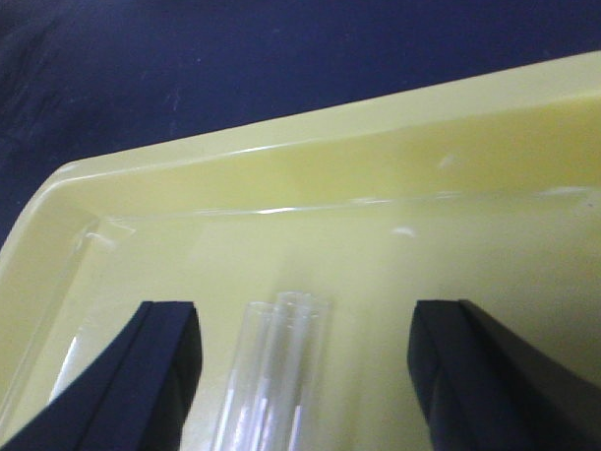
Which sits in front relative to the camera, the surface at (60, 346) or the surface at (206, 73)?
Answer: the surface at (60, 346)
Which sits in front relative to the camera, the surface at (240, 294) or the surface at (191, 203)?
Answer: the surface at (240, 294)
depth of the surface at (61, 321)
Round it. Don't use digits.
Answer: eleven inches
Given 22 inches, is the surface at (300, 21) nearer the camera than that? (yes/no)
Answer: yes
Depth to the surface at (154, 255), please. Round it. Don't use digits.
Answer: ten inches
